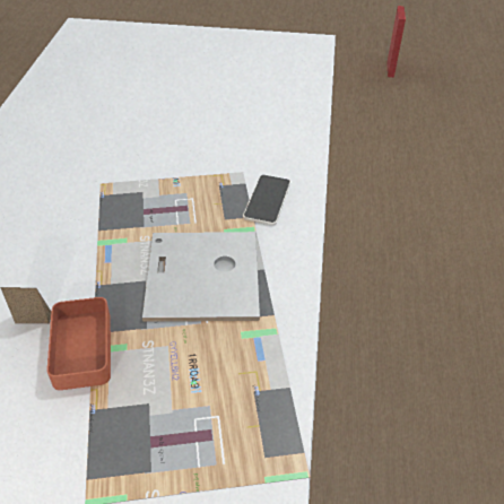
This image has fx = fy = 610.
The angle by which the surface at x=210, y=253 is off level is 1°.
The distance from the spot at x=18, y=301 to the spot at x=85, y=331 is 0.12 m.
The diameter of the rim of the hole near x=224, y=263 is 0.04 m.
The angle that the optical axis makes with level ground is 46°.
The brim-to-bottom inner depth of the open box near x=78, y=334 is 0.04 m.
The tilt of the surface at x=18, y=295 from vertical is 0°.
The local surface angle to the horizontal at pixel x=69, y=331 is 0°.
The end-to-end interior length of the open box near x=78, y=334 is 0.14 m.
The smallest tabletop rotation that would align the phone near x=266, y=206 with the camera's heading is 14°.
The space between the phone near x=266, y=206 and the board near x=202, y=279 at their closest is 0.04 m.
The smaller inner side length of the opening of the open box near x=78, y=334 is 0.09 m.
